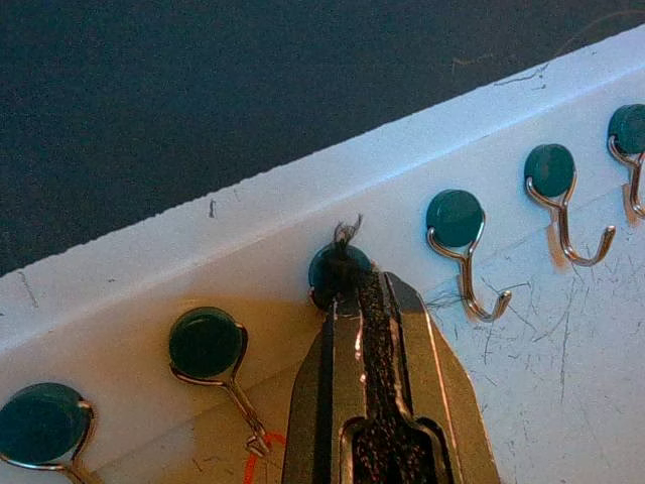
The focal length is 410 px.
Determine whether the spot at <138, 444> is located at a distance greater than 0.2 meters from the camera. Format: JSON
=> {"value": false}
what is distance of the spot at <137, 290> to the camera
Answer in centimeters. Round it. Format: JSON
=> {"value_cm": 11}
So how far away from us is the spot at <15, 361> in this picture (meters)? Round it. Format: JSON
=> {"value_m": 0.10}
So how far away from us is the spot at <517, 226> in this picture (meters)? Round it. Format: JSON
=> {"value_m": 0.14}
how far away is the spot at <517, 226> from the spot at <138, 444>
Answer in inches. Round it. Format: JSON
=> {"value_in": 5}
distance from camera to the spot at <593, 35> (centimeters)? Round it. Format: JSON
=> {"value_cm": 14}
